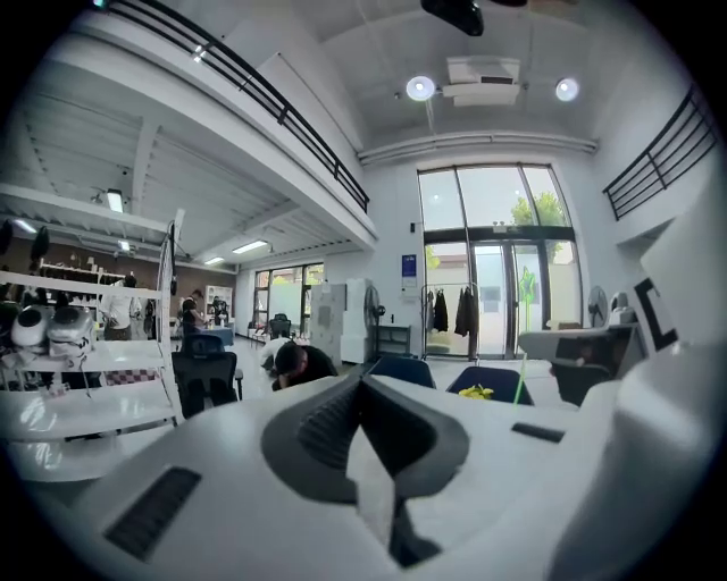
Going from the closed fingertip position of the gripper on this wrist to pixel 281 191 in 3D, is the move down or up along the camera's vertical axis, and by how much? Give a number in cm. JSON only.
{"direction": "up", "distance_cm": 115.6}

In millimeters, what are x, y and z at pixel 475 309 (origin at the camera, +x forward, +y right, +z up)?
(2974, 2220, -350)

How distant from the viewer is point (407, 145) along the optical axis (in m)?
3.169

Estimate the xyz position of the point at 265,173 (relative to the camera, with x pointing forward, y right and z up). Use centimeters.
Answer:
(131.0, -91.2, 112.7)

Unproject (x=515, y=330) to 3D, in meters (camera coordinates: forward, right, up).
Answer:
(2.674, 3.038, -0.783)

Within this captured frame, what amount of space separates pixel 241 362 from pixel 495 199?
6.612 metres

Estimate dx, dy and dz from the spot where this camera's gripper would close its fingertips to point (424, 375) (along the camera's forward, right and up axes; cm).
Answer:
(72.2, 32.7, -39.5)

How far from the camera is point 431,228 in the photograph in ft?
11.349

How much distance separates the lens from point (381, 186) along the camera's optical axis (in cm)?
377.0

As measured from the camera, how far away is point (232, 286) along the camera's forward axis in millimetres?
4961

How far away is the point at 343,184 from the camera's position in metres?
2.962

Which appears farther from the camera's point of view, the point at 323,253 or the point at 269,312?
the point at 269,312

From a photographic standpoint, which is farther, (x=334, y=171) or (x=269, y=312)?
(x=269, y=312)

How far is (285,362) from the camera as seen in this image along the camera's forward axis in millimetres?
1038

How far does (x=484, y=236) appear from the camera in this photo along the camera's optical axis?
9.879 feet

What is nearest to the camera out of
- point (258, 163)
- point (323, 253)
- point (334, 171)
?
point (258, 163)

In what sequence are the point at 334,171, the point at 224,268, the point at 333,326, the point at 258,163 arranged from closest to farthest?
the point at 258,163, the point at 334,171, the point at 333,326, the point at 224,268

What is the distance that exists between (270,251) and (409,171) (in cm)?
368.1

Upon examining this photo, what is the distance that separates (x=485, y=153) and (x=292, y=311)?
6.344 meters

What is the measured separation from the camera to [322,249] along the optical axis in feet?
13.553

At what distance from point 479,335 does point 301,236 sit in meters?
4.262

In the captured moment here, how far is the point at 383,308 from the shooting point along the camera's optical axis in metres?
2.596

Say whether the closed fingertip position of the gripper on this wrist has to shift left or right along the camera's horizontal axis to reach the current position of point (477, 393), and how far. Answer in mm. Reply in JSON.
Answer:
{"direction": "right", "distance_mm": 331}

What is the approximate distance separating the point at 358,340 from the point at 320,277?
211.3 cm

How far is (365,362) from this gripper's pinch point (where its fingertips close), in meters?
3.248

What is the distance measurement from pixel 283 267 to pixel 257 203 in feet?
9.491

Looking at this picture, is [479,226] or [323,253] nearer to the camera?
[479,226]
